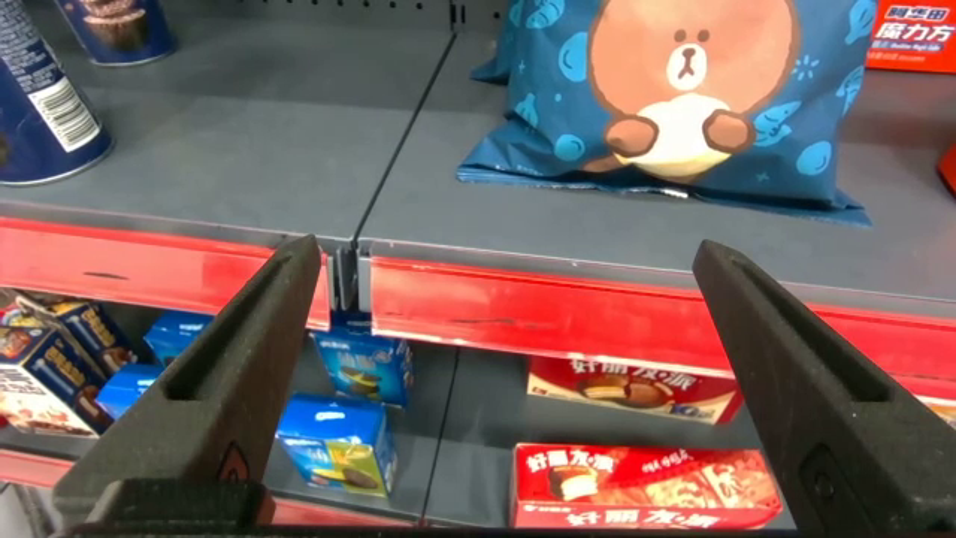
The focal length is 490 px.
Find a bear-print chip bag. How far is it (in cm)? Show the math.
Pixel: (681, 97)
Opposite edges: (508, 100), (845, 112)
Size in pixels = √((845 − 508)² + (112 − 100)²) = 337 px
Actual size ≈ 15.6 cm
Distance = focal length × actual size / size in pixels = 490 × 15.6 / 337 = 22.7 cm
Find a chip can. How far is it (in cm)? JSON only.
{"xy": [54, 139], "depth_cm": 28.1}
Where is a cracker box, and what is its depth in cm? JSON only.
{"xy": [333, 434], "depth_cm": 48.6}
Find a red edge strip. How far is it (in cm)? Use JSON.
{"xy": [138, 268], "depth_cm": 26.4}
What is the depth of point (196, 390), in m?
0.076
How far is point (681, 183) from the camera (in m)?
0.246
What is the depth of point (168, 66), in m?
0.404
